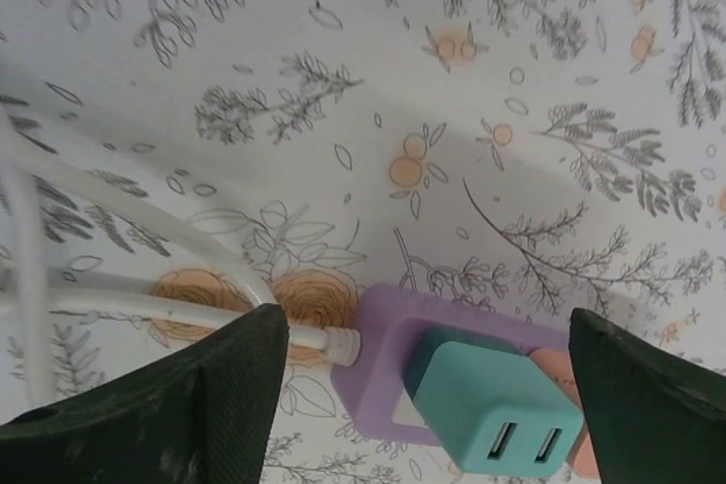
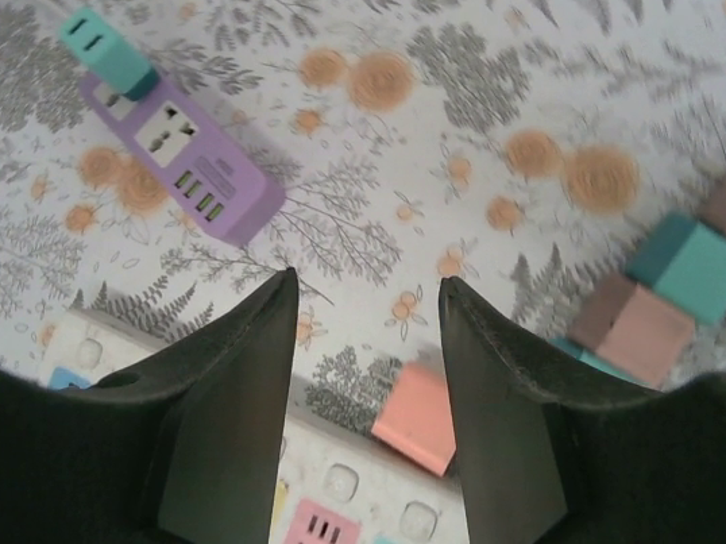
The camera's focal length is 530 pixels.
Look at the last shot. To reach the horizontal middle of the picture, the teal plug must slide right.
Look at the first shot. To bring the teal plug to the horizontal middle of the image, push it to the left.
